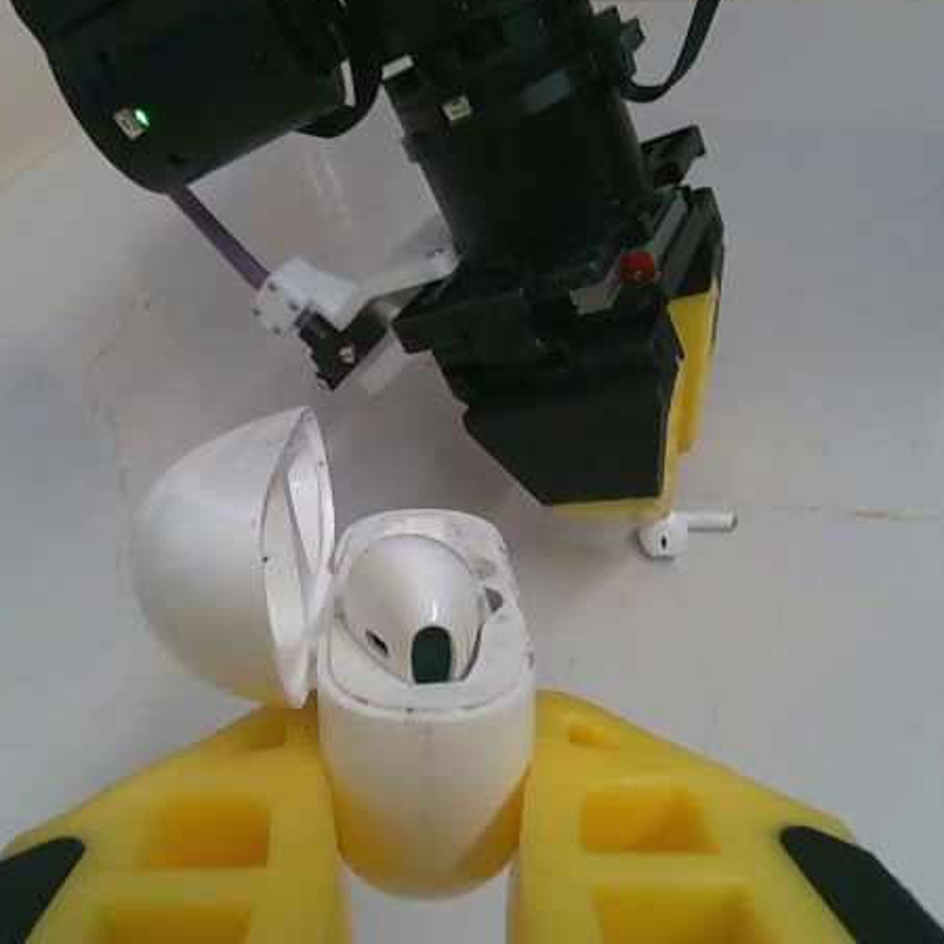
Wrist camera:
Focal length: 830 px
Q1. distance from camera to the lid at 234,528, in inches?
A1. 2.8

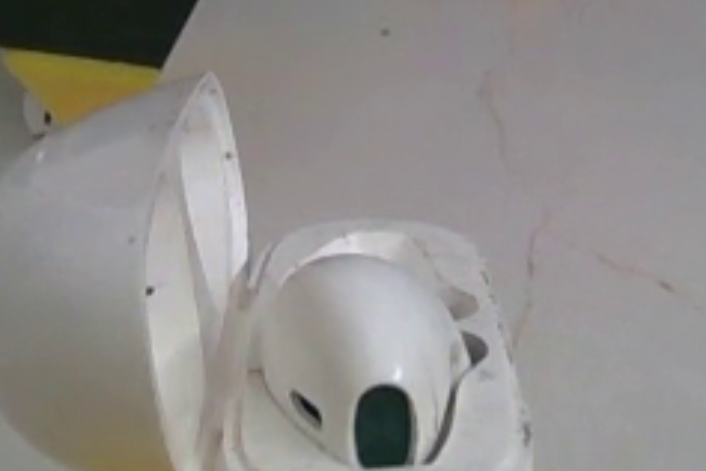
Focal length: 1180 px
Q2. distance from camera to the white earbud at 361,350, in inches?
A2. 2.8

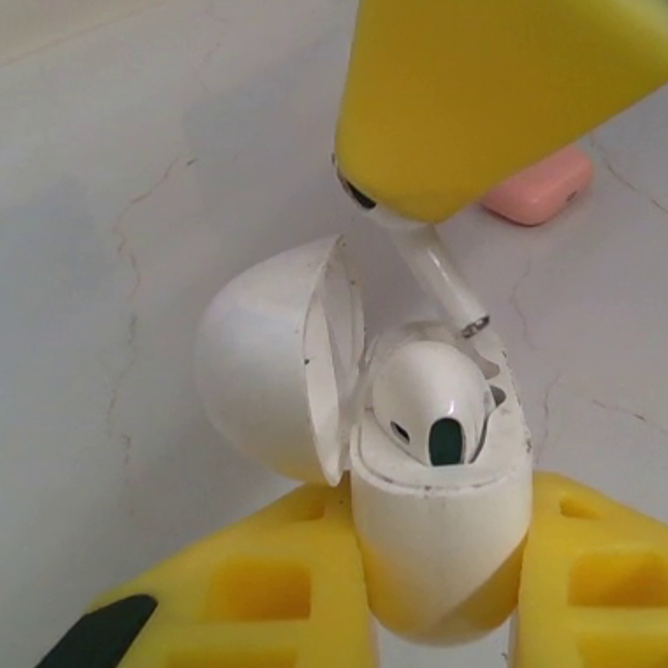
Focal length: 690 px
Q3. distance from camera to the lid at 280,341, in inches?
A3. 2.7

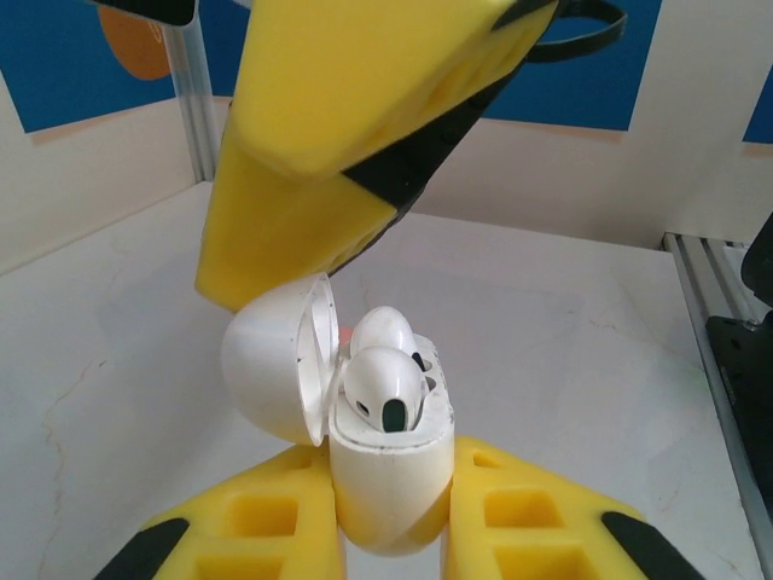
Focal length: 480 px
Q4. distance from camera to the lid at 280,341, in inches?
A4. 2.7

